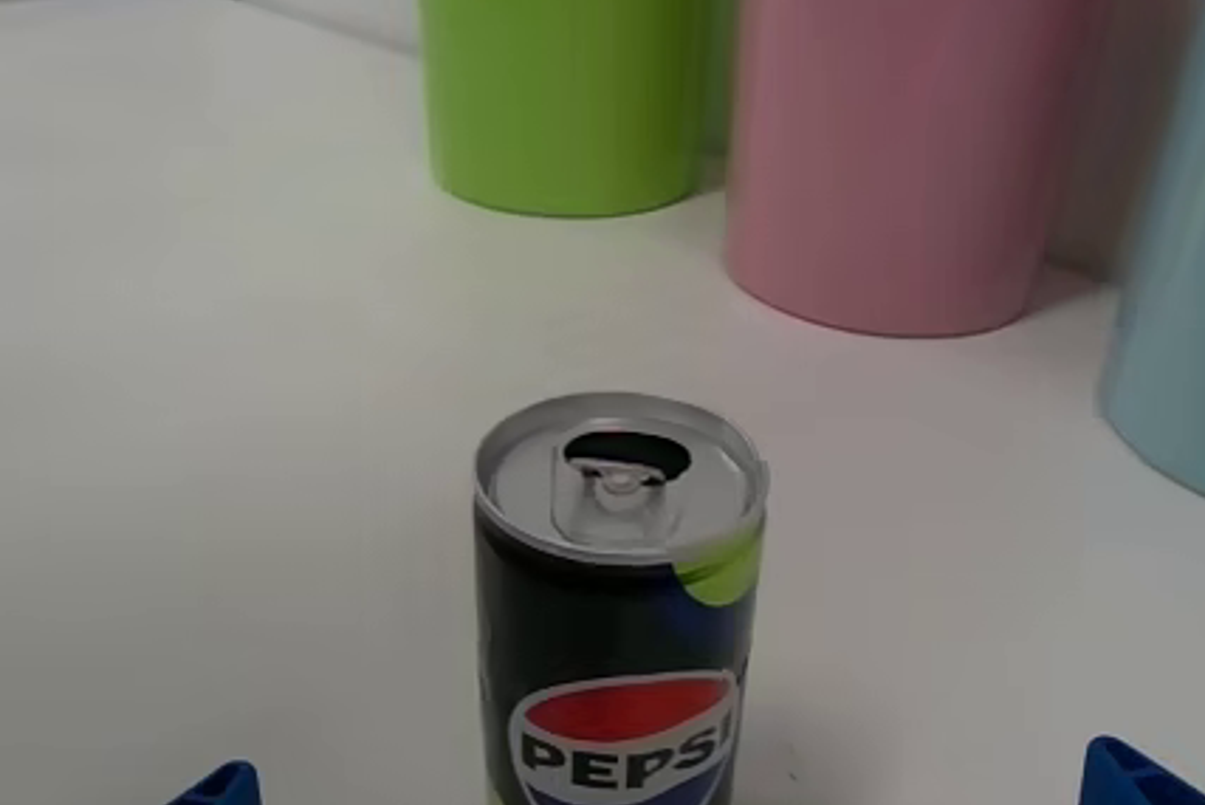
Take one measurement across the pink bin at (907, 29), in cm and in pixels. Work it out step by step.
Actual size ≈ 13.6 cm
Edge pixels: (742, 17), (1085, 43)
Size in the image = sqrt((1085 - 742)^2 + (43 - 17)^2) = 344 px
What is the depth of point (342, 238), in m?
0.53
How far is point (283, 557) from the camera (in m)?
0.33
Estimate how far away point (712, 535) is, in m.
0.18
